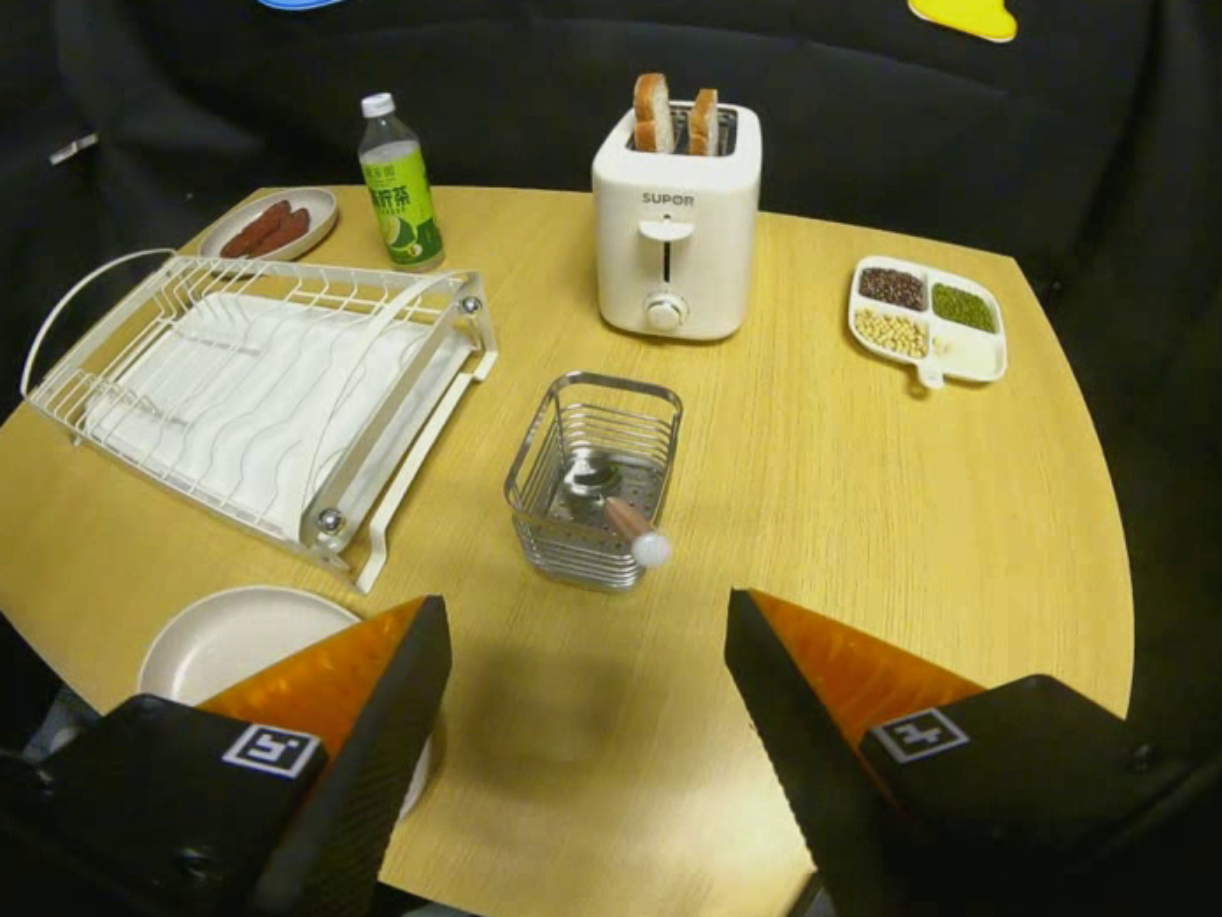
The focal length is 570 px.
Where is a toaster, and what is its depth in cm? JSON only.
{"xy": [679, 202], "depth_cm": 36.4}
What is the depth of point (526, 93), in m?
0.64
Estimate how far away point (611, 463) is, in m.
0.35
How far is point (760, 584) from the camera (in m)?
0.30
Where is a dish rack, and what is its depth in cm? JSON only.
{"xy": [265, 383], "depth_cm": 44.1}
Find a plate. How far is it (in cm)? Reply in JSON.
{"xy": [249, 623], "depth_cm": 27.7}
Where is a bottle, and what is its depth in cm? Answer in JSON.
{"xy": [390, 155], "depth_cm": 46.4}
